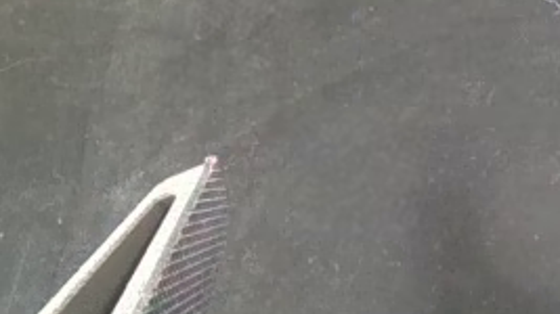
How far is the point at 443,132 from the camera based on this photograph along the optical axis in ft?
0.704

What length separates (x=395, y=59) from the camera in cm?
22.9

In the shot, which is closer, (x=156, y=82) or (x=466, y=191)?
(x=466, y=191)

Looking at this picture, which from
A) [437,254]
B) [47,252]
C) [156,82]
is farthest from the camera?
[156,82]

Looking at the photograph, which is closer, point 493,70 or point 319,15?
point 493,70

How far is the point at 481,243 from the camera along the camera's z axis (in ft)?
0.643

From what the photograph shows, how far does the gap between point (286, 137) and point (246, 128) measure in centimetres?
1.3

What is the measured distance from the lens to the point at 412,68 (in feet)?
0.745

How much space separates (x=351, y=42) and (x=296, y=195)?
58 mm

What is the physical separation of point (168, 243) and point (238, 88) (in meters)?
0.137

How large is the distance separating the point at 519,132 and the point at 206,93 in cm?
10.2

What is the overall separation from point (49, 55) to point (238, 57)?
6.3cm

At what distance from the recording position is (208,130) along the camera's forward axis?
0.228 metres

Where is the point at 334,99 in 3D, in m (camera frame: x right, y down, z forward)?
(0.018, -0.019, 0.226)

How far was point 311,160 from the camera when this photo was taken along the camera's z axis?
21.8 centimetres

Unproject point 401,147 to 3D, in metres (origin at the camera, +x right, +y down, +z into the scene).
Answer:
(0.039, -0.003, 0.215)

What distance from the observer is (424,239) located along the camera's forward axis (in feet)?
0.655

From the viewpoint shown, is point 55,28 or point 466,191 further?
point 55,28

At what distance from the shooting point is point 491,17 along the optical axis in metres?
0.231

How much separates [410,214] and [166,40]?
0.339ft

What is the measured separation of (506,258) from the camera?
0.632 ft

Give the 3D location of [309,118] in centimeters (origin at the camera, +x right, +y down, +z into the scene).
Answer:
(1.0, -1.2, 22.5)

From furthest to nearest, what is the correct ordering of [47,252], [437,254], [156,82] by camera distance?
[156,82], [47,252], [437,254]
